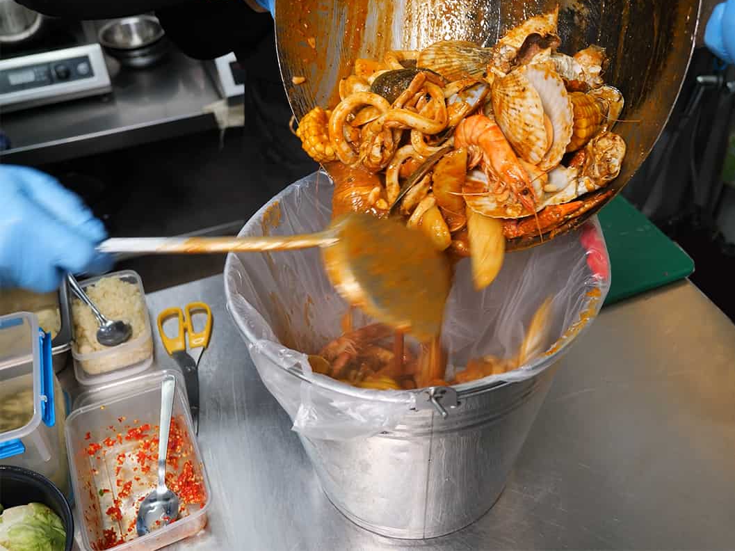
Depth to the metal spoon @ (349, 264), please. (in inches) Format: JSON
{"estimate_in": 26.9}

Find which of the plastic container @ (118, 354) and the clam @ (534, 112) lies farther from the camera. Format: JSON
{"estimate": "plastic container"}

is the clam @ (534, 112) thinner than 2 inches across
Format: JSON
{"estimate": false}

